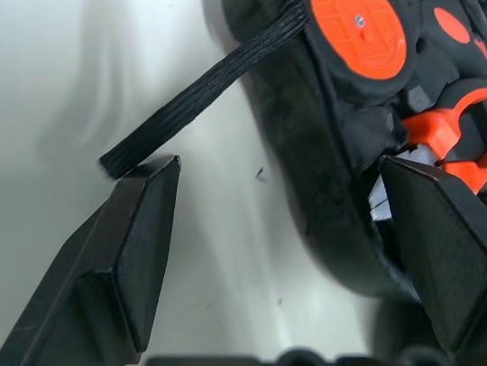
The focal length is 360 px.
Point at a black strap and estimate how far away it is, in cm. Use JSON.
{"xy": [207, 89], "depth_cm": 9.1}
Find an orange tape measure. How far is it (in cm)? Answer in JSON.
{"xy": [361, 14], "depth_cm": 12.7}
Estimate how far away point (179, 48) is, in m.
0.12
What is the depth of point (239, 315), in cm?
10.0
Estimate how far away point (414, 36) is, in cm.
14.2
